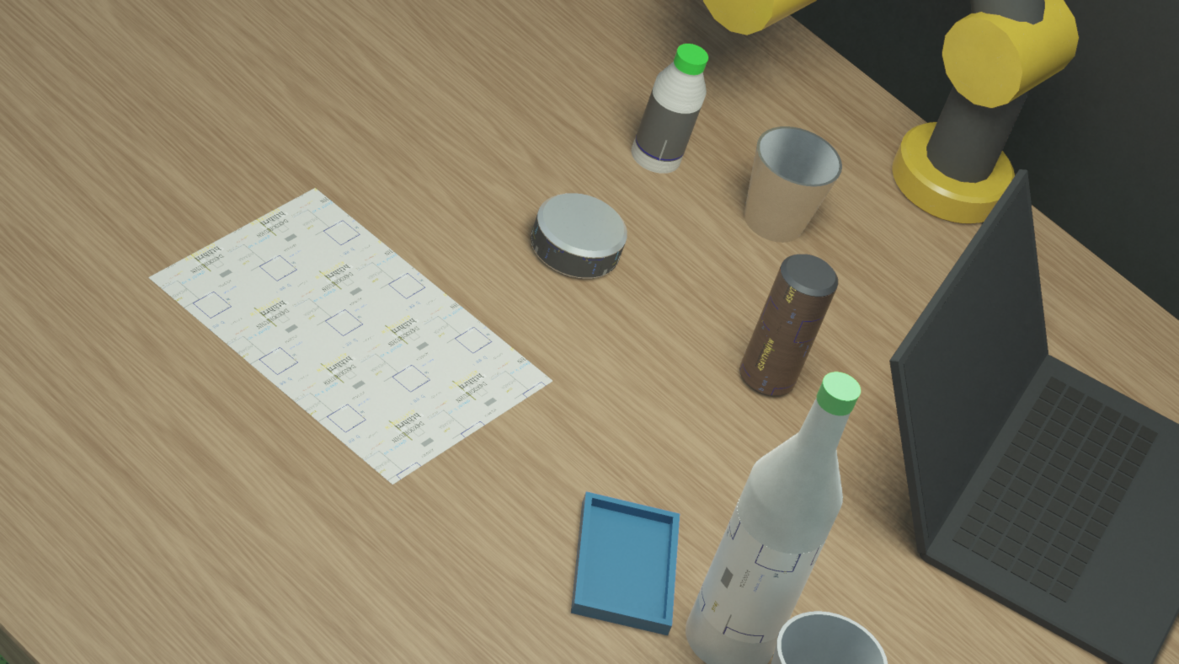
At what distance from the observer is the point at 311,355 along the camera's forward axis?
2674 mm

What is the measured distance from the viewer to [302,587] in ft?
8.146

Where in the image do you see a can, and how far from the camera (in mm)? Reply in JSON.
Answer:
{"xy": [788, 324], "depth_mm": 2725}

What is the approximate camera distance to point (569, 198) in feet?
9.377

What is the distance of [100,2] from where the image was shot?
2.940 metres

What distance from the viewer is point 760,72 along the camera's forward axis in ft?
10.275

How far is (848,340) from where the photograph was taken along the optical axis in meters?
2.871

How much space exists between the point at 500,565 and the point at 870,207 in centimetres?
65.9

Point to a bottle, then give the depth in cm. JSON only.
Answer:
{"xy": [671, 111], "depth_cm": 292.3}

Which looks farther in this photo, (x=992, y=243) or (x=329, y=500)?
(x=992, y=243)

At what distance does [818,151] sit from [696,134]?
14.4cm

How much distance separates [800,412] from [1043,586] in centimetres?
27.0

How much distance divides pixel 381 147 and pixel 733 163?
1.165 feet

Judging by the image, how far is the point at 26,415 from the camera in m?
2.538

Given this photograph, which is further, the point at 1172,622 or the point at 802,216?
the point at 802,216

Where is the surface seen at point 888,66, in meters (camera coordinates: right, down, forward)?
(0.318, -0.282, 3.299)

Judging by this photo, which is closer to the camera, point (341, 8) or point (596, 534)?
point (596, 534)

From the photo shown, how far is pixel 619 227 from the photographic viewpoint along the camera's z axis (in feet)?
9.339

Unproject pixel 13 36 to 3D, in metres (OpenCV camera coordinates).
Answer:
(-0.534, -0.273, 2.872)
